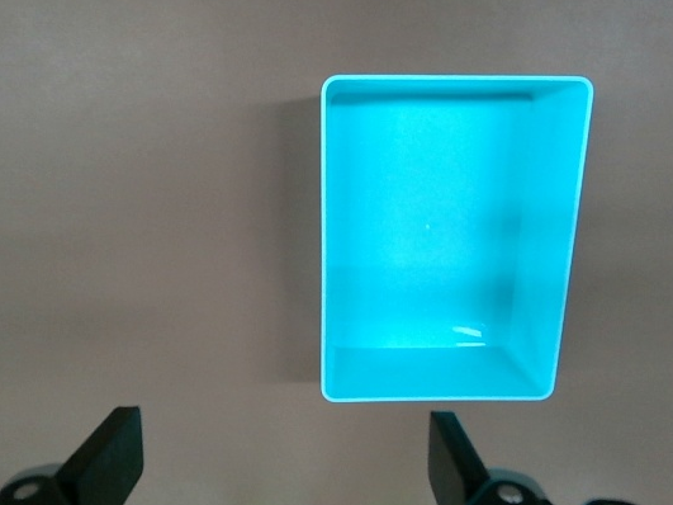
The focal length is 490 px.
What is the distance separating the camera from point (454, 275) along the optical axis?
0.526 metres

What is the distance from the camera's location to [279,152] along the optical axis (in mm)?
485

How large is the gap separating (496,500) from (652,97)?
1.668 ft

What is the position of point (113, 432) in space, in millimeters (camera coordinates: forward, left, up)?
(131, 60, -48)

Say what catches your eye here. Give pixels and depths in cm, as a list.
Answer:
- cyan bin (541, 240): 47.7 cm

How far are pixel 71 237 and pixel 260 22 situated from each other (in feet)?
0.957

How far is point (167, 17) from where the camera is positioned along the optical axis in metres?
0.450

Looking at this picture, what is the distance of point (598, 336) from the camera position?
0.547 meters

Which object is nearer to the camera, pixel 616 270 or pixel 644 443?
pixel 616 270

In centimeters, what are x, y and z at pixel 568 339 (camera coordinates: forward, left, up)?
(54.7, -25.5, -9.6)

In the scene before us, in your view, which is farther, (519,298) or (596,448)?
(596,448)

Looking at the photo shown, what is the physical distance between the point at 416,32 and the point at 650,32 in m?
0.223

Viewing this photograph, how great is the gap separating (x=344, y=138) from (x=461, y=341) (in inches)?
10.06

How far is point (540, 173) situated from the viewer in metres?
0.476

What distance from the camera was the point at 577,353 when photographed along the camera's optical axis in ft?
1.811

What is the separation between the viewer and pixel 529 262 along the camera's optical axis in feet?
1.644

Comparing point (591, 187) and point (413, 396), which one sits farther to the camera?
point (591, 187)

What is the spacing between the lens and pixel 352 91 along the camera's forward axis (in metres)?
0.461
